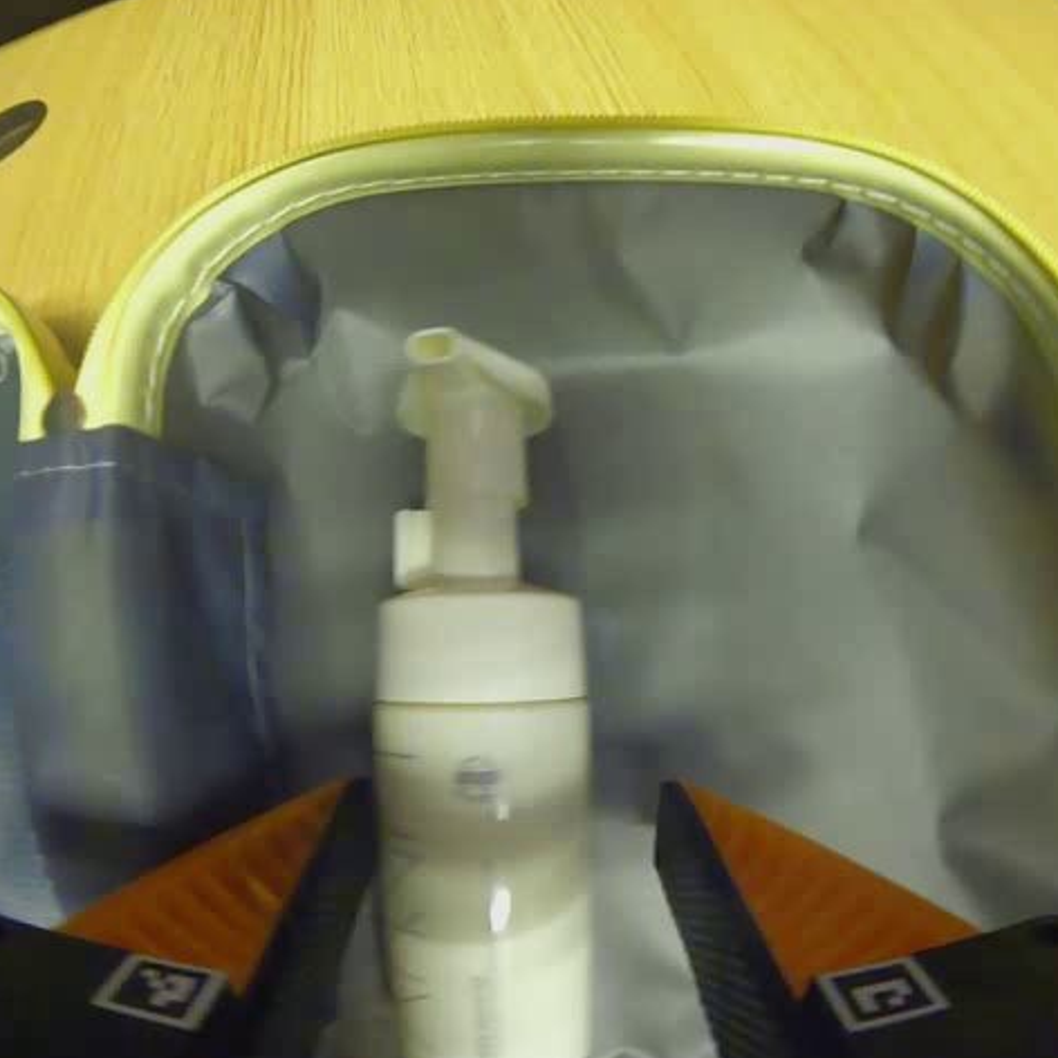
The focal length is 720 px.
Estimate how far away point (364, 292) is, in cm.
17.8
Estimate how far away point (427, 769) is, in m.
0.122
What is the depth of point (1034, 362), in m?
0.136
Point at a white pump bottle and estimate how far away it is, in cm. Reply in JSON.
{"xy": [480, 637], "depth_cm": 12.7}
